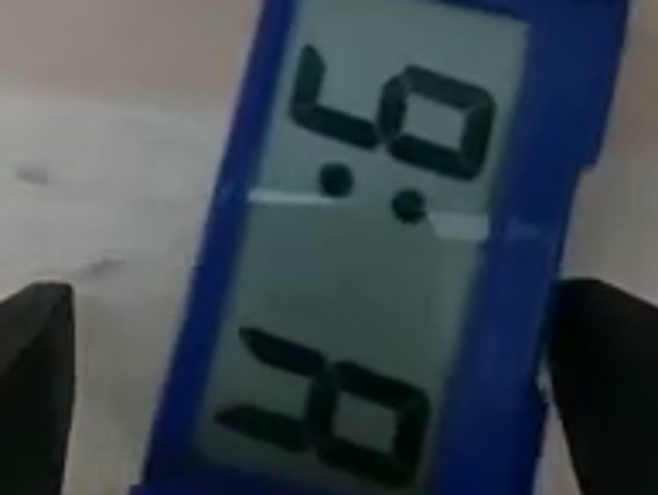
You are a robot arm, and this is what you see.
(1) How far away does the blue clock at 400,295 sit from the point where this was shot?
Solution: It's about 9.9 cm away.
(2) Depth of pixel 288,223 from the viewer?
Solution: Roughly 9.8 cm.
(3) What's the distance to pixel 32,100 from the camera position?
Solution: It's about 11.5 cm away.
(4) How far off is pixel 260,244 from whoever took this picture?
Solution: Approximately 9.8 cm.
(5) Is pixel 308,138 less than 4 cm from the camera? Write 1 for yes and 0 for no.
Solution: 0
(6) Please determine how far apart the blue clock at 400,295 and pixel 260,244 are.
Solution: About 1.3 cm.
